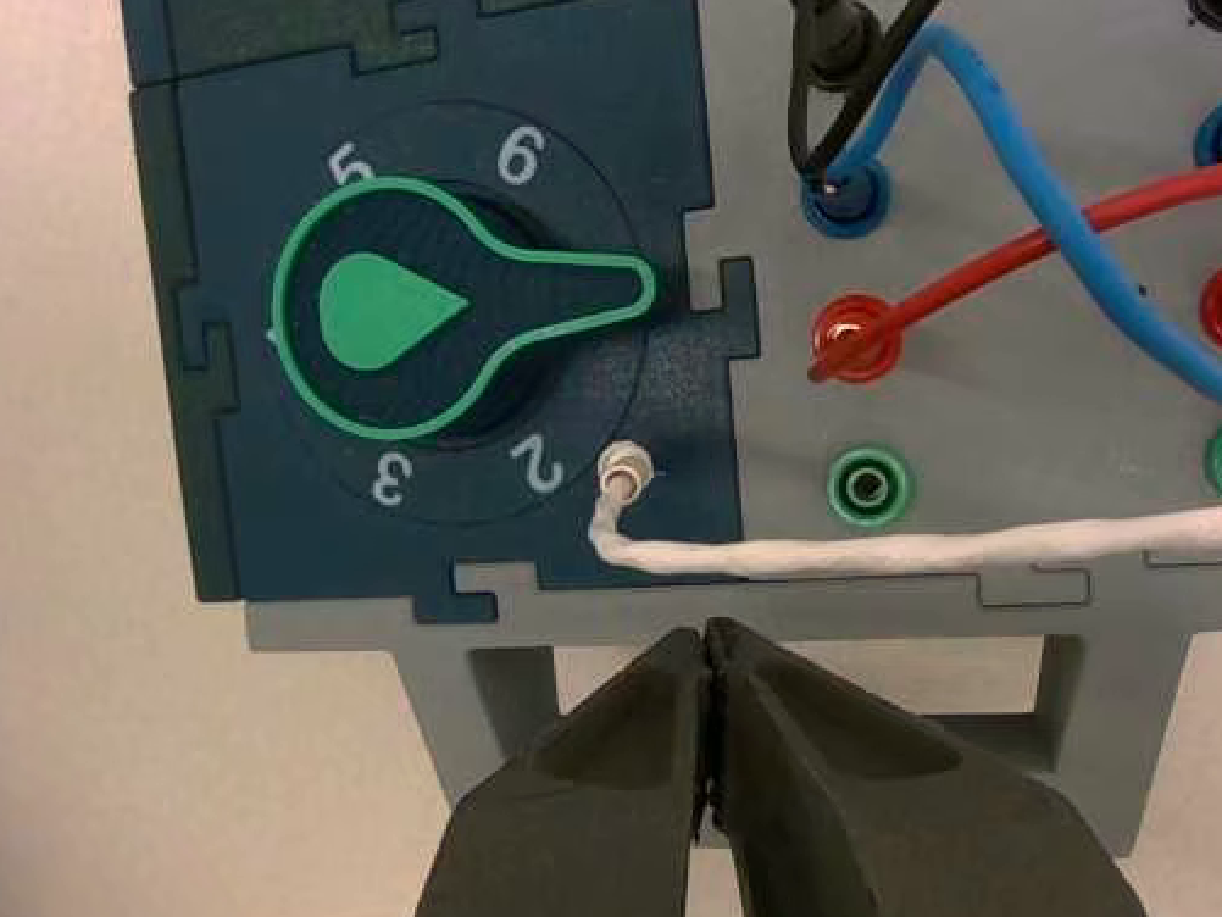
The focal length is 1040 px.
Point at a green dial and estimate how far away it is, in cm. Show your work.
Position in the image: (413, 323)
Edge pixels: (410, 440), (486, 223)
Span in pixels = √((486 - 410)² + (440 - 223)²) = 230 px
Physical span ≈ 3.7 cm
Depth = focal length · physical span / span in pixels = 1040 · 3.7 / 230 = 16.7 cm
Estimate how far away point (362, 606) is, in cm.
20.0
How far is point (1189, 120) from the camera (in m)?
0.154
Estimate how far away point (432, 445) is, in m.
0.189
